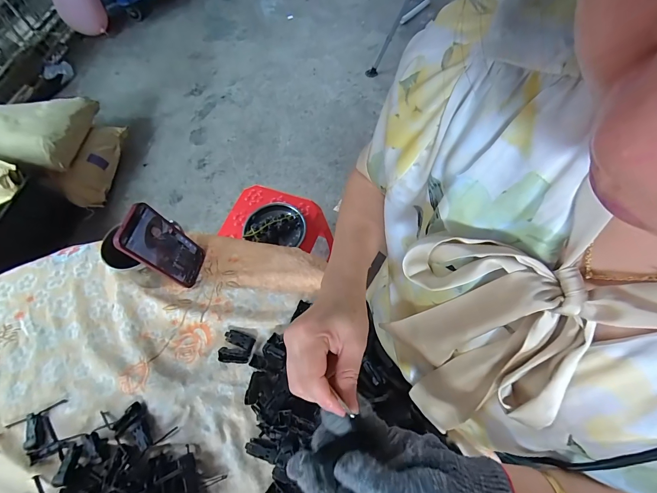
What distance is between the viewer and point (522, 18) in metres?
0.181

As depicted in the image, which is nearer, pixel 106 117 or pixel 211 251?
pixel 211 251

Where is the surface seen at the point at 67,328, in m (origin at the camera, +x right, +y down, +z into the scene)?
(-0.448, 0.141, 0.539)

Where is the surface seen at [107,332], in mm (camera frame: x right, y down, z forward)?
(-377, 146, 536)

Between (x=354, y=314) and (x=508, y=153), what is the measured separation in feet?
0.541

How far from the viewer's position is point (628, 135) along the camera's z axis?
0.545 ft

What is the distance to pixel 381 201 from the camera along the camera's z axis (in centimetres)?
36.5

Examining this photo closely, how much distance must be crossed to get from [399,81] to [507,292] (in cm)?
17.0

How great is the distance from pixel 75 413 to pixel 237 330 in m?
0.267

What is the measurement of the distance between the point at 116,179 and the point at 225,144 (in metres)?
0.648

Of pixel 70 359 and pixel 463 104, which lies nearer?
pixel 463 104

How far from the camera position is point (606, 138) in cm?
17.0

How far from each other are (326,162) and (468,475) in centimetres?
165.6

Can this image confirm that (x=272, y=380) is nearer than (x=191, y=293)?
Yes

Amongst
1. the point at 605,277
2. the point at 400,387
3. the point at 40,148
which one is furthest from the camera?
the point at 40,148

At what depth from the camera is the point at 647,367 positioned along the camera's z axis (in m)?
0.175

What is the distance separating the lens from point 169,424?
18.33 inches

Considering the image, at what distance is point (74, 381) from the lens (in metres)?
0.500

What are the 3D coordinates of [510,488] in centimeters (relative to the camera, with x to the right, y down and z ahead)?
(13.8, 18.4, 24.1)

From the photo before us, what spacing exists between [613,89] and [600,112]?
0.012m

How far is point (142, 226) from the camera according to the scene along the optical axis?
1.525 feet

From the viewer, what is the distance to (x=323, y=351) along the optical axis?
245 millimetres

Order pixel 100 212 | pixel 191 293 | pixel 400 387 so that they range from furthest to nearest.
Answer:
pixel 100 212 > pixel 191 293 > pixel 400 387
